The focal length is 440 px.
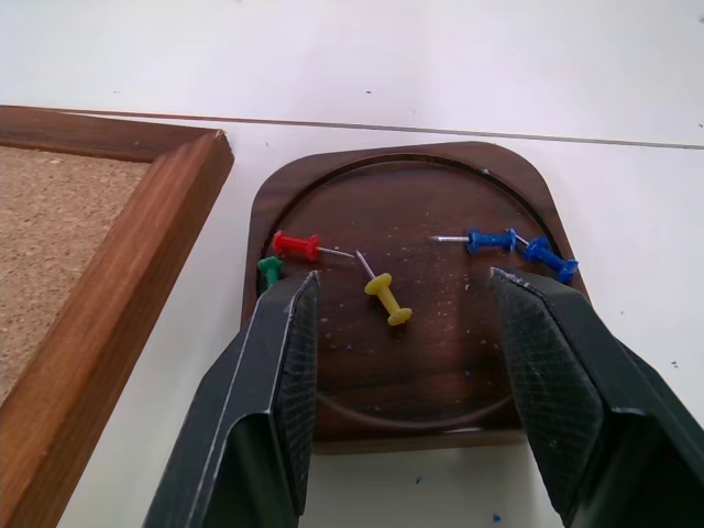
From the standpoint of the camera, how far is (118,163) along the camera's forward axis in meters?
0.163

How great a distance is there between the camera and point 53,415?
0.102 m

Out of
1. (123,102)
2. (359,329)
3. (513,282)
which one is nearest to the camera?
(513,282)

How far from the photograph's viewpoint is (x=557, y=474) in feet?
0.227

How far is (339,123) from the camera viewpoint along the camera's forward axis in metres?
0.180

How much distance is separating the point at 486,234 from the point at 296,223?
0.196ft

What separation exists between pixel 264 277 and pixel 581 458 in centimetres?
9.3

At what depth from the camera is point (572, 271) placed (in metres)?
0.123

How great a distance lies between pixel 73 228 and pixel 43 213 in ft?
0.046

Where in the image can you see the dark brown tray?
[441, 160]

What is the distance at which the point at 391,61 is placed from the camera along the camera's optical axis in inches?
7.88

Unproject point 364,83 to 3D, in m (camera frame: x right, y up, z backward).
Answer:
(0.008, 0.081, -0.193)

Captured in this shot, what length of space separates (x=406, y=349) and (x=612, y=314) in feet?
0.207

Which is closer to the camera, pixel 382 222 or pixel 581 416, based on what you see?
pixel 581 416

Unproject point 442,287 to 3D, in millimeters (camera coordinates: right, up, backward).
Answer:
(28, -7, -125)

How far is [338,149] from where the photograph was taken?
0.564 feet

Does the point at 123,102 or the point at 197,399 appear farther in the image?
the point at 123,102

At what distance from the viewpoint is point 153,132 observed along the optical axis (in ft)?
0.545
